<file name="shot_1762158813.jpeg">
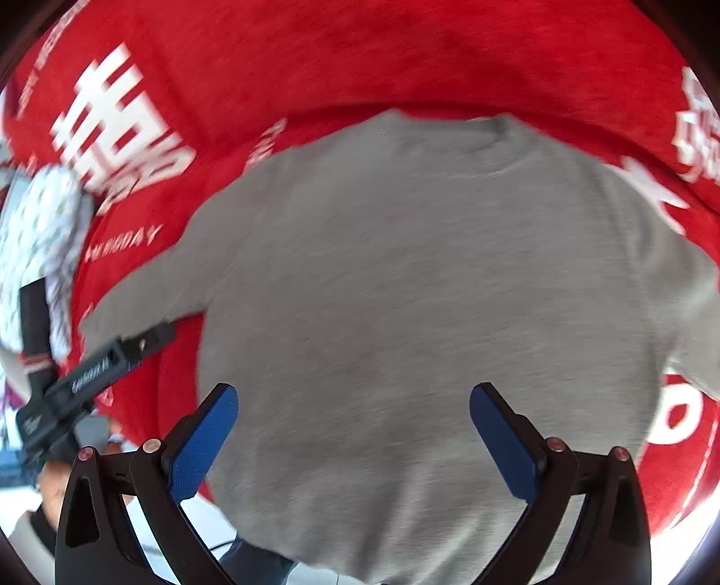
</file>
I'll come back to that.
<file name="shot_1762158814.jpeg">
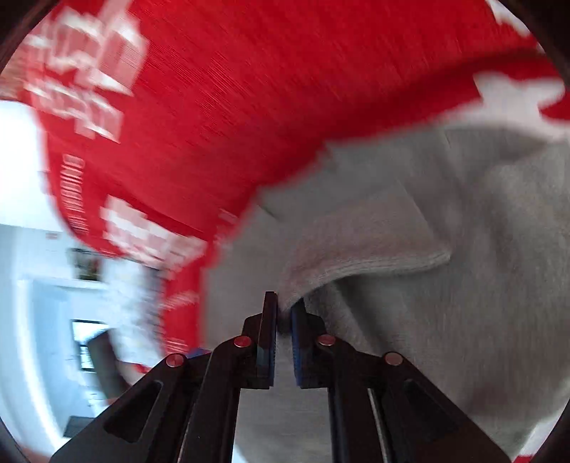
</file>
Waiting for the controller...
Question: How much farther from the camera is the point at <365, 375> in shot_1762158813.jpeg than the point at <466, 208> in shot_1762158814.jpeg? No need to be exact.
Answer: 79 mm

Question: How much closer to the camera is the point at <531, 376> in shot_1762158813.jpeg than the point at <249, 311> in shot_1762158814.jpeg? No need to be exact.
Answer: 106 mm

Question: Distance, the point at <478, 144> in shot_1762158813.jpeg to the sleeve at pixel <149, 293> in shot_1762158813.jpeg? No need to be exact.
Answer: 423 mm

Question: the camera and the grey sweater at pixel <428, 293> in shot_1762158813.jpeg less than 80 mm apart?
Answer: no

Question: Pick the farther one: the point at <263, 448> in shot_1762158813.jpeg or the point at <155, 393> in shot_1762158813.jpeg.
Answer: the point at <155, 393> in shot_1762158813.jpeg

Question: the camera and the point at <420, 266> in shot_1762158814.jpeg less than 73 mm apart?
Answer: no

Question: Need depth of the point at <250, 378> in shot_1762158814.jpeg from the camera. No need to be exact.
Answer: 66 mm

